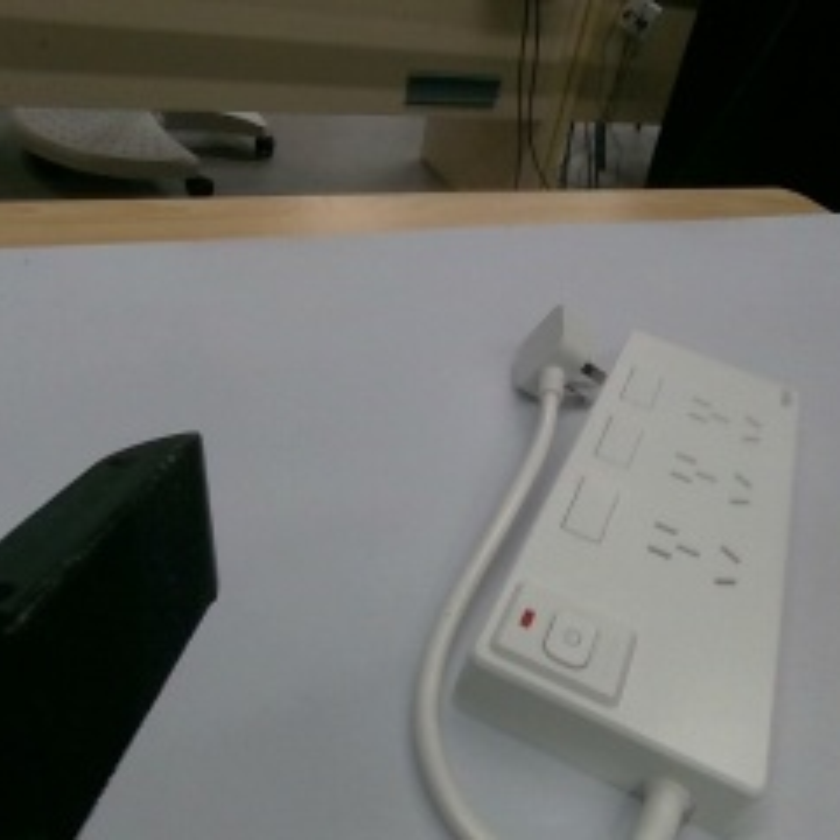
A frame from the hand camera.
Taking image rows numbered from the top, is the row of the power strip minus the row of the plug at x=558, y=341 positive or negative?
positive

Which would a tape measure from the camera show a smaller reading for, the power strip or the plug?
the power strip

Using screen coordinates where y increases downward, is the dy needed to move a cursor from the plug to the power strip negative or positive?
positive

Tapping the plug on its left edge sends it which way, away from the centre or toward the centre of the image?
away from the centre

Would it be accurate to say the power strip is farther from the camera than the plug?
no

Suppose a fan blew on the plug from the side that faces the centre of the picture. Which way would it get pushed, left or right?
right

